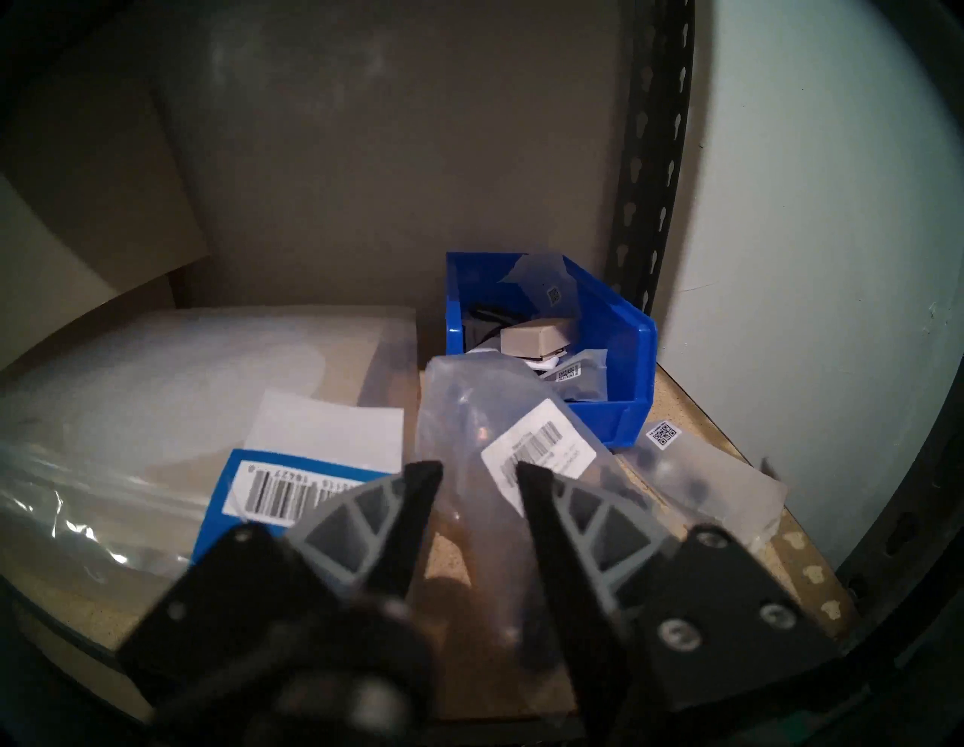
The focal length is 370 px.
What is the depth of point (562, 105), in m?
0.287
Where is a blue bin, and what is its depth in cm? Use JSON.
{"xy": [614, 325], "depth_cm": 20.6}
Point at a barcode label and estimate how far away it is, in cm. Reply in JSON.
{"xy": [664, 432], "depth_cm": 18.8}
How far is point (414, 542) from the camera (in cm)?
9.2
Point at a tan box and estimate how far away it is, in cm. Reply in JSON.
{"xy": [537, 338], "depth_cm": 23.7}
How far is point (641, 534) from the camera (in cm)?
8.1
